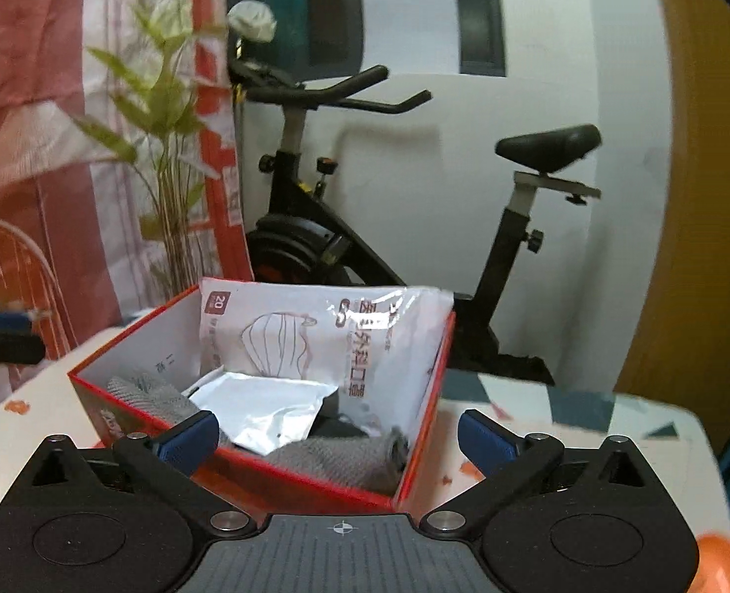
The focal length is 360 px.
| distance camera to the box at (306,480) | 17.6cm |
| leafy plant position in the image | (168,129) |
